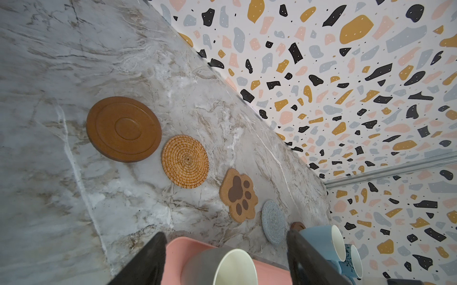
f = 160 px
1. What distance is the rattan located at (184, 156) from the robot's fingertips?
25.3 centimeters
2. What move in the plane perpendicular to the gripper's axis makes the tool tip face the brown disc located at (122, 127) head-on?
16.7 centimeters to the left, 0.0 centimeters up
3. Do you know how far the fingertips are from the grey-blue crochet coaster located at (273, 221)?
40.4 centimeters
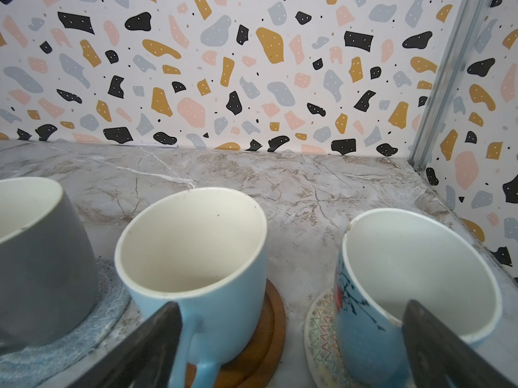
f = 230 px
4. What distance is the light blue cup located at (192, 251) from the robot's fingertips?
11.5 centimeters
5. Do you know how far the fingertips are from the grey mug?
16.6 centimeters
